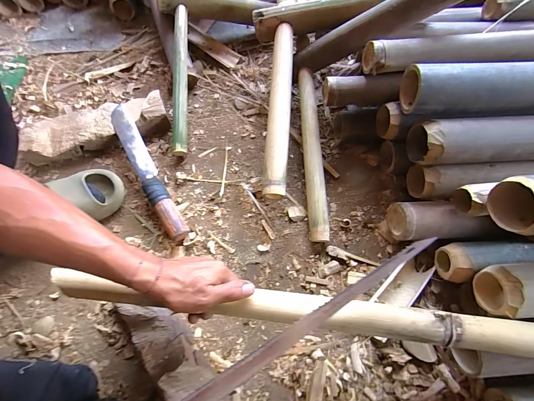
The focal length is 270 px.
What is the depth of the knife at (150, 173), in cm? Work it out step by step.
Edges: (114, 108), (182, 241)
Physical size parallel to the image plane: about 30.8 cm
Apparent size = sqrt((182 - 114)^2 + (241 - 108)^2) = 149 px
Depth = focal length * physical size / apparent size = 270 * 30.8 / 149 = 55.8 cm
